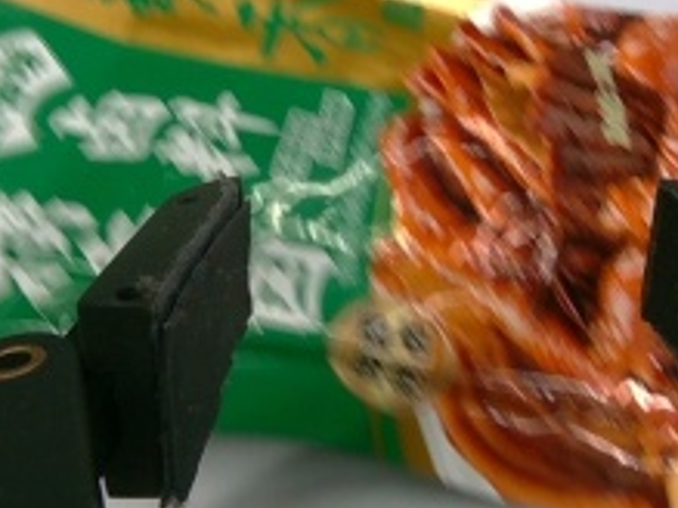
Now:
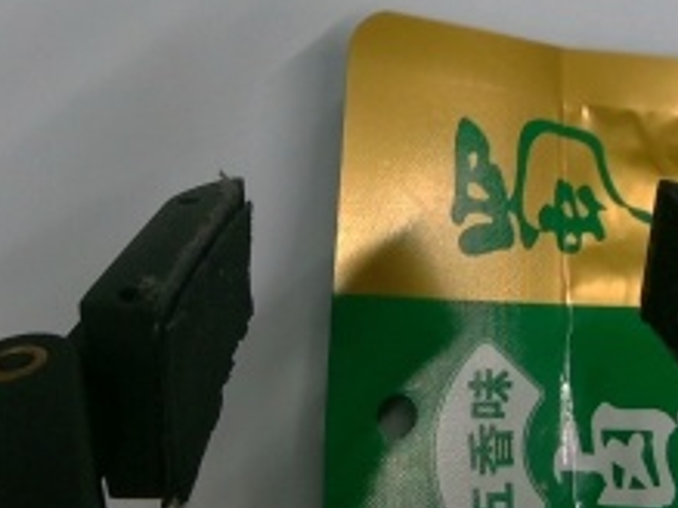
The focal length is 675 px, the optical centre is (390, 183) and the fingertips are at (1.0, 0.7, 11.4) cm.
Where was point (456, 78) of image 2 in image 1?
out of view
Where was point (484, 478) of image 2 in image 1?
out of view
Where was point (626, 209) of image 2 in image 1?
[197, 2]
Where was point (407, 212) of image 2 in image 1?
out of view
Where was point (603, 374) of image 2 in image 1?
[126, 76]
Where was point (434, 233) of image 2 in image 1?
out of view
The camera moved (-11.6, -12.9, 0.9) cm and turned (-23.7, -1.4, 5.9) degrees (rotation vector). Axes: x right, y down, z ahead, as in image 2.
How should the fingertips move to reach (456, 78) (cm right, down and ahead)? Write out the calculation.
Match in image 1: out of view, so can't triangulate
Depth ≈ 14.7 cm
Right of the camera = (x - centre x) · depth / focal length = (456 - 390) · 14.7 / 675 = 1.4 cm
Down from the camera = (y - centre y) · depth / focal length = (78 - 183) · 14.7 / 675 = -2.3 cm
From the fingertips = (right, down, depth) - fingertips = (1.4, -2.3, 14.7) - (1.0, 0.7, 11.4) = (0.4, -3.0, 3.3) cm
Would closing now pinch that exact spot? no
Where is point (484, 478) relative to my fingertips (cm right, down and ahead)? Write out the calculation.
Match in image 1: out of view, so can't triangulate
Depth ≈ 13.3 cm
Right of the camera = (x - centre x) · depth / focal length = (484 - 390) · 13.3 / 675 = 1.9 cm
Down from the camera = (y - centre y) · depth / focal length = (478 - 183) · 13.3 / 675 = 5.8 cm
From the fingertips = (right, down, depth) - fingertips = (1.9, 5.8, 13.3) - (1.0, 0.7, 11.4) = (0.9, 5.1, 1.9) cm
Would closing now pinch that exact spot? no
